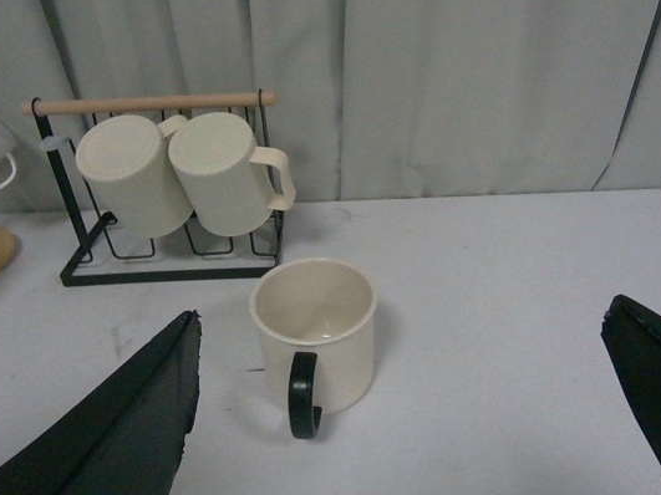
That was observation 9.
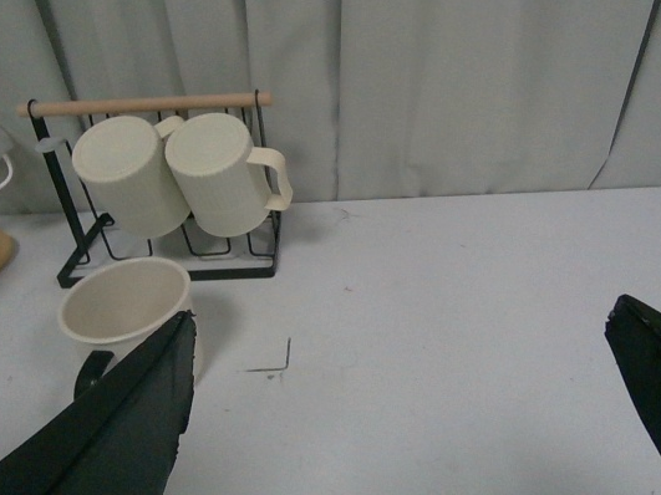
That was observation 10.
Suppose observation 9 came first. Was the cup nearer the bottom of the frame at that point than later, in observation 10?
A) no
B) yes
B
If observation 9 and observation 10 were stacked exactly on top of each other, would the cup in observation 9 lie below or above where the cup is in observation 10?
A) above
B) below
B
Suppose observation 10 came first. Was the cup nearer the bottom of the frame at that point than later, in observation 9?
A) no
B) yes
A
